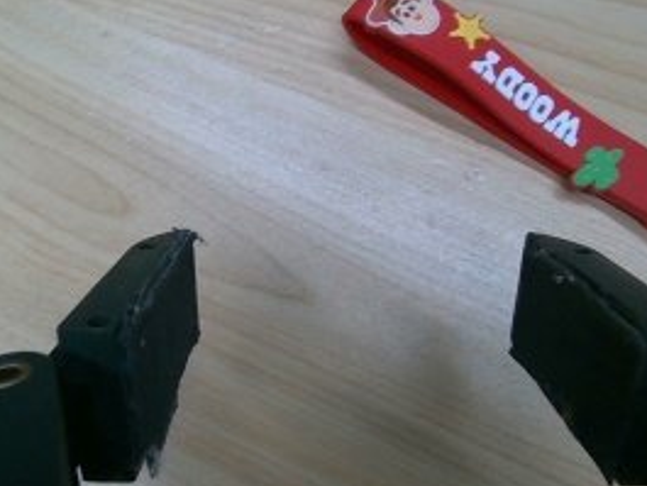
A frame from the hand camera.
**Question:** Work out how far pixel (152, 164) is from the camera's viewpoint.
**Answer:** 132mm.

**Question:** Which lies at the greater depth: pixel (394, 225) or pixel (562, 318)?
**Answer:** Pixel (394, 225).

**Question:** What's the straight distance from pixel (562, 318) over to the red strap at pixel (540, 108)?
**Answer:** 69mm.

**Question:** Pixel (394, 225) and pixel (338, 81): distance?
**Answer:** 43mm.

**Question:** i need the depth for the red strap at pixel (540, 108)
**Answer:** 133mm.

**Question:** I want to know how far pixel (374, 279) is from the camera.
**Answer:** 126mm.

